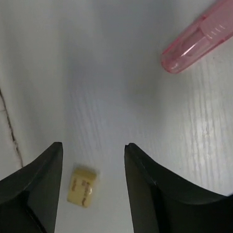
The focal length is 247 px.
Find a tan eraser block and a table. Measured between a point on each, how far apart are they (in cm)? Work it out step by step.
Tan eraser block: pixel (82, 186), depth ≈ 23.5 cm
Table: pixel (93, 145), depth ≈ 23.2 cm
Difference across the image ≈ 4.1 cm
Depth difference = 23.5 - 23.2 = 0.3 cm
Total distance = sqrt(difference across the image^2 + depth difference^2) = sqrt(4.1^2 + 0.3^2) = 4.1 cm
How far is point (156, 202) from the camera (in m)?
0.074
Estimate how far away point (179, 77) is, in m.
0.198
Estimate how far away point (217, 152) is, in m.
0.204
